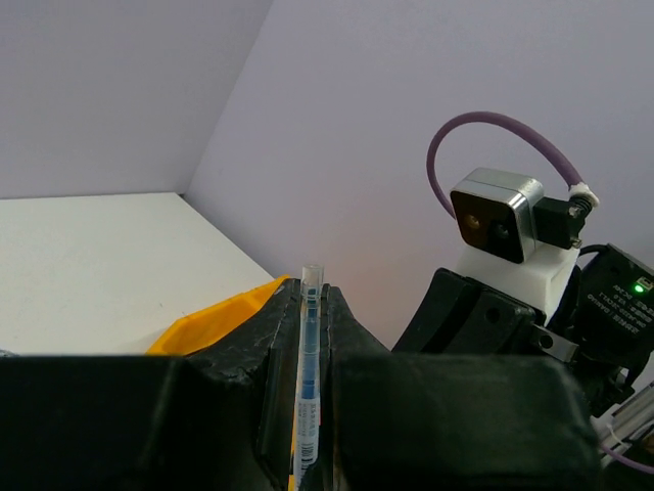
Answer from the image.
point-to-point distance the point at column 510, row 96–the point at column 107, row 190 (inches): 30.3
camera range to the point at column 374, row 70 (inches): 29.9
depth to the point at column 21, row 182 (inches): 25.2
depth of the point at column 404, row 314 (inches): 32.2
